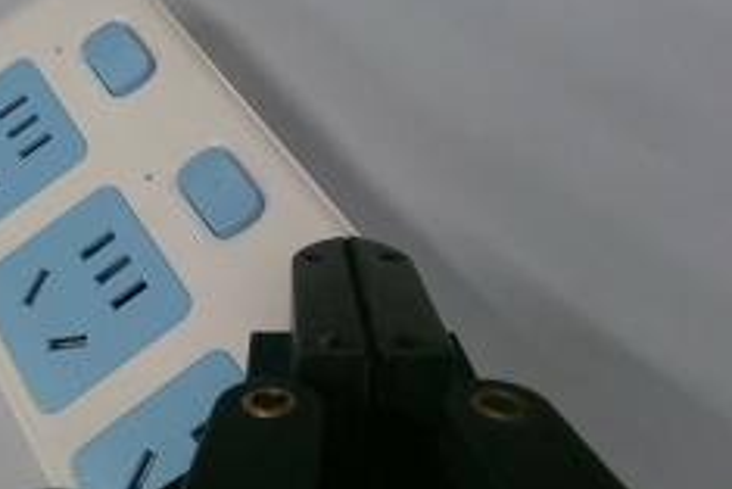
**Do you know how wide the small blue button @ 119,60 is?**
about 1.1 centimetres

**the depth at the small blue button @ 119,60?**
about 14.4 centimetres

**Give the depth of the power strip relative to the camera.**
about 13.3 centimetres

